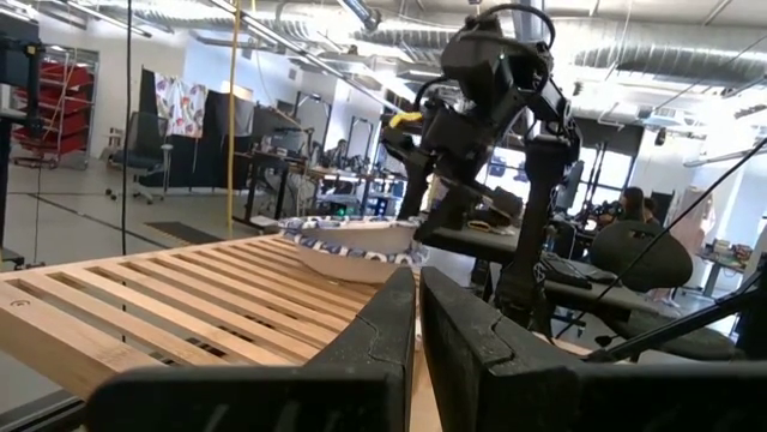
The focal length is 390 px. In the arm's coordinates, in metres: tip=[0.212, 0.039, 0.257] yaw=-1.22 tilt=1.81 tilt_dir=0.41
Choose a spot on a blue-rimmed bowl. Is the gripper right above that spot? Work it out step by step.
Blue-rimmed bowl: pixel (352, 247)
Going straight down, the gripper lands: below the picture
Offset right in the picture ≈ -0.040 m
Offset up in the picture ≈ 0.302 m
Picture right, in the arm's axes = (cos(yaw), sin(yaw)) = (cos(-1.22), sin(-1.22)) = (0.344, -0.939)
Picture up, in the arm's axes = (-sin(yaw), cos(yaw)) = (0.939, 0.344)
Move = offset right * picture right + offset up * picture up = -0.040 * (0.344, -0.939) + 0.302 * (0.939, 0.344) = (0.270, 0.141) m
Target = tip + move = (0.212, 0.039) + (0.270, 0.141) = (0.482, 0.180) m
Distance to move = sqrt(0.270^2 + 0.141^2) = 0.305 m
Lined up (within 0.02 m)? 0.305 >= 0.02, so no
